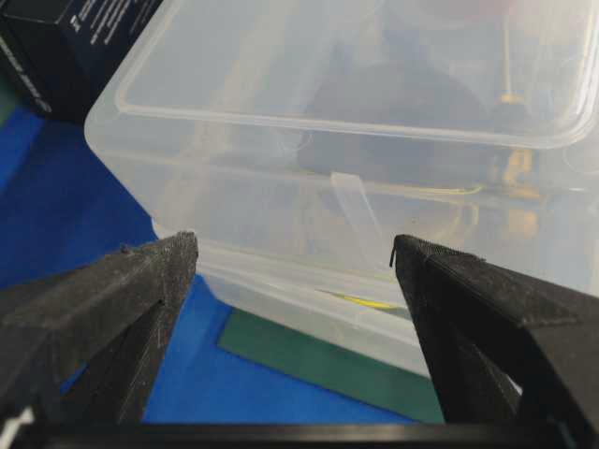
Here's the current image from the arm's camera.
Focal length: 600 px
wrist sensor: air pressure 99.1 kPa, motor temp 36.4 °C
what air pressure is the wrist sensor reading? 99.1 kPa
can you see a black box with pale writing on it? yep, there's one in the top left corner.
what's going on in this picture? a gripper's two dark fingers are in front of a see-through plastic container, with a blue surface and a flat green strip below.
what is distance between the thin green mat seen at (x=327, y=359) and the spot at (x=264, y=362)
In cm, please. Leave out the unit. 3.2
